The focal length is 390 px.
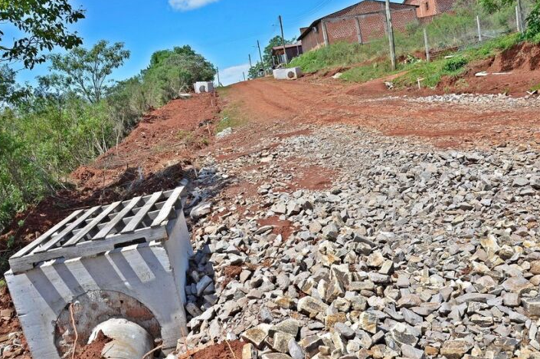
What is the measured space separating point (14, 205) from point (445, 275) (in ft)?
24.3

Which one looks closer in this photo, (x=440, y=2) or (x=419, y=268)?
(x=419, y=268)

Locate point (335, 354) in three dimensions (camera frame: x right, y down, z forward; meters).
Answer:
(0.43, 1.16, 2.62)

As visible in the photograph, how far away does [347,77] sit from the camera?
69.1ft

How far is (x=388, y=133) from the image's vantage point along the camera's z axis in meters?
8.24

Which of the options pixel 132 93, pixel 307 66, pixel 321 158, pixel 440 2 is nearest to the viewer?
pixel 321 158

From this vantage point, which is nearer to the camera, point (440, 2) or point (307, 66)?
point (307, 66)

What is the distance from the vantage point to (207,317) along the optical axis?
3623mm

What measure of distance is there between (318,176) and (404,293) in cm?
347

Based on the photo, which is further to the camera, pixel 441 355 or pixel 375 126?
pixel 375 126

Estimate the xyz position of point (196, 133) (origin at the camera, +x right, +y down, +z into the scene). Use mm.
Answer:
(-2423, -1502, 13016)

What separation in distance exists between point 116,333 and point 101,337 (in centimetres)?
13

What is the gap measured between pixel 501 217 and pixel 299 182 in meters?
3.09

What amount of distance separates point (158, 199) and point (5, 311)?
7.67 feet

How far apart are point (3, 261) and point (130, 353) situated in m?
3.42

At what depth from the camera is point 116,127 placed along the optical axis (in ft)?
50.8

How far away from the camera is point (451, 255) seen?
3.53 meters

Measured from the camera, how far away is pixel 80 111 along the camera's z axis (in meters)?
14.8

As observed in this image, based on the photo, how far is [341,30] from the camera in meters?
34.9

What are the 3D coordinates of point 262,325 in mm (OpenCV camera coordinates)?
(-61, 1164, 3146)

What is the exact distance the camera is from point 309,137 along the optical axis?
30.0ft

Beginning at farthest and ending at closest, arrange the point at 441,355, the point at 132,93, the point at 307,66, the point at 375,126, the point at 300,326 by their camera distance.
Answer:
the point at 307,66 → the point at 132,93 → the point at 375,126 → the point at 300,326 → the point at 441,355

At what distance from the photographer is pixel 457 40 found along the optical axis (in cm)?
2049
